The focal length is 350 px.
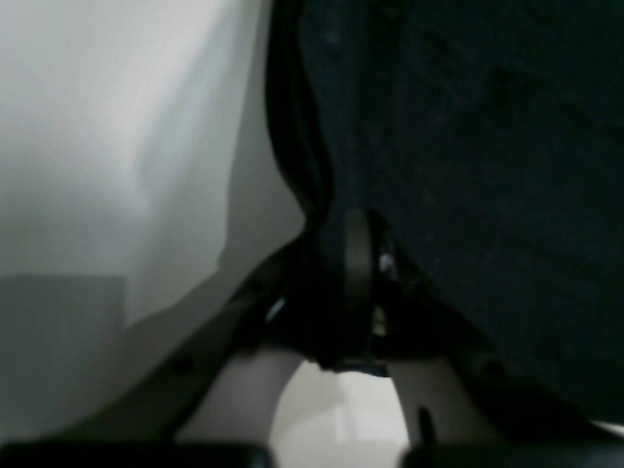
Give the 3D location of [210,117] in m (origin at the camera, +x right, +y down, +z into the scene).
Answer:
(-0.034, -0.040, 0.124)

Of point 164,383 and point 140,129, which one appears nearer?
point 164,383

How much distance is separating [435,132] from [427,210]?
28mm

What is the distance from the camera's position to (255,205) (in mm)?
124

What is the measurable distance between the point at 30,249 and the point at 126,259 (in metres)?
0.03

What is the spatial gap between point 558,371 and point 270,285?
0.410 ft

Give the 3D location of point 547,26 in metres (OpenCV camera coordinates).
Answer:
(0.092, -0.081, 0.131)

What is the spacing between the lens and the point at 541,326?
5.18 inches

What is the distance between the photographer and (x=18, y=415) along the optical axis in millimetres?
115

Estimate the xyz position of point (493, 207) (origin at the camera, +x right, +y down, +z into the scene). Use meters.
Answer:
(0.070, -0.010, 0.130)

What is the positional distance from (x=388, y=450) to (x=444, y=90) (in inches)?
5.19

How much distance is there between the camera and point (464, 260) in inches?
5.11

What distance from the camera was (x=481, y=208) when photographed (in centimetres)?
13.0

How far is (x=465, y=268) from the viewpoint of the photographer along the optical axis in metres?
0.13

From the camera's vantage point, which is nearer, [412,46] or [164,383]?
[164,383]

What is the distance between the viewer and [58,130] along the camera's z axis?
12.0 cm

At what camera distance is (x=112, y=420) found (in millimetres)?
54

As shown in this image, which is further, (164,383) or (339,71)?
(339,71)

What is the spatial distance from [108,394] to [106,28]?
12.0cm

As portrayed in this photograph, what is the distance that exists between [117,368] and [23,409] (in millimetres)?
30

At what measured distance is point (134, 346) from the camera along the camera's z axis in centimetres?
11.9
